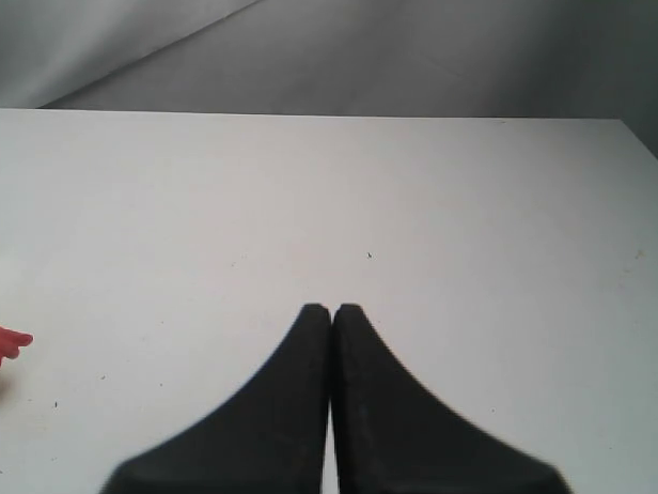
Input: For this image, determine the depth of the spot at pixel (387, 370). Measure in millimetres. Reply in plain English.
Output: 87 mm from the camera.
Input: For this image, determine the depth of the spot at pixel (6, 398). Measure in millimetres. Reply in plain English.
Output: 327 mm from the camera.
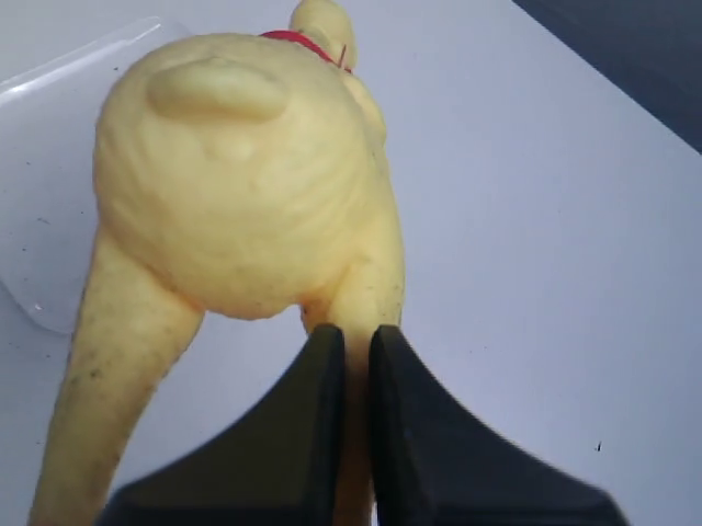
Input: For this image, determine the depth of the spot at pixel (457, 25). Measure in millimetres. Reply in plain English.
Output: 573 mm from the camera.
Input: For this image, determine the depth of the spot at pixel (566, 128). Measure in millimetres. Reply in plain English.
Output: 535 mm from the camera.
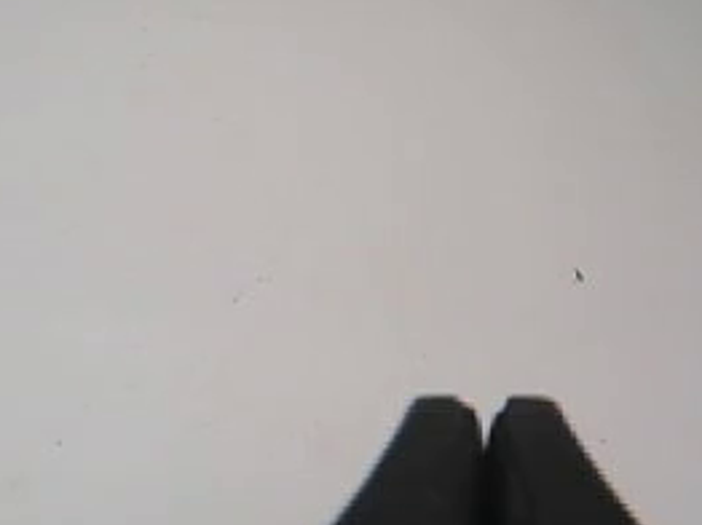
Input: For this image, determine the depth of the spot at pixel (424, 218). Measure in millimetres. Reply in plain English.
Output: 469 mm from the camera.
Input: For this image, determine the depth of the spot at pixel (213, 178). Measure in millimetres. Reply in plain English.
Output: 499 mm from the camera.
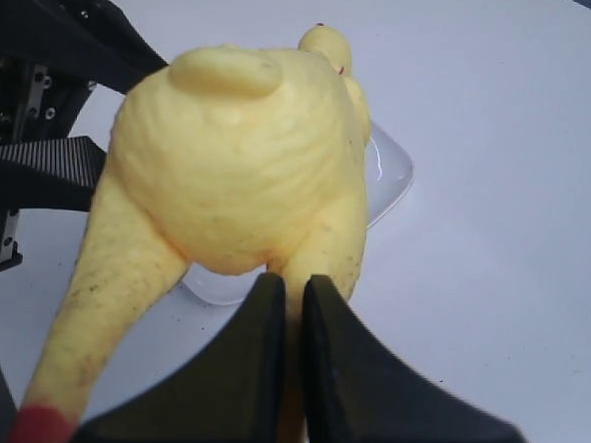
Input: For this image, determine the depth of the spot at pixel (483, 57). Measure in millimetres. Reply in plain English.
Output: 550 mm from the camera.
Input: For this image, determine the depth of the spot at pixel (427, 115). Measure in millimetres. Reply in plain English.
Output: 513 mm from the camera.
